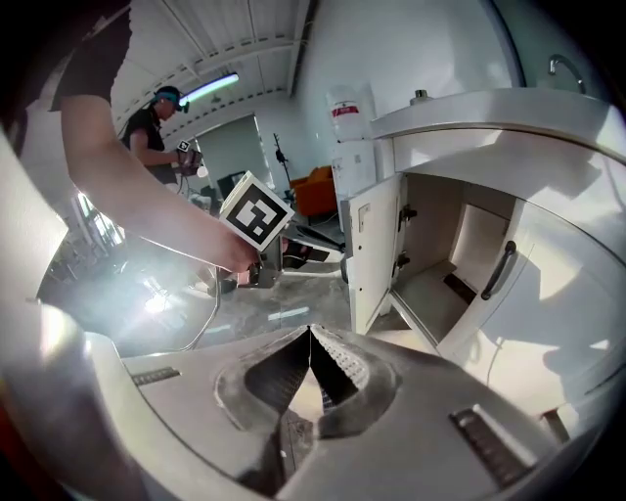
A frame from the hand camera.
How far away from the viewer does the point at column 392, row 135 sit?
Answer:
About 28.1 centimetres from the camera.
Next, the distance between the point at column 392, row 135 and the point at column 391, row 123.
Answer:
The distance is about 3.9 centimetres.
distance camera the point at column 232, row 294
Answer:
About 107.8 centimetres.
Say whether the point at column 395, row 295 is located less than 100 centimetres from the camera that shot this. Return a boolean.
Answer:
true
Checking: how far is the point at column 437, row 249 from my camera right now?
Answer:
About 54.8 centimetres from the camera.
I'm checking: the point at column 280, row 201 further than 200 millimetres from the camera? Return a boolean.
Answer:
false
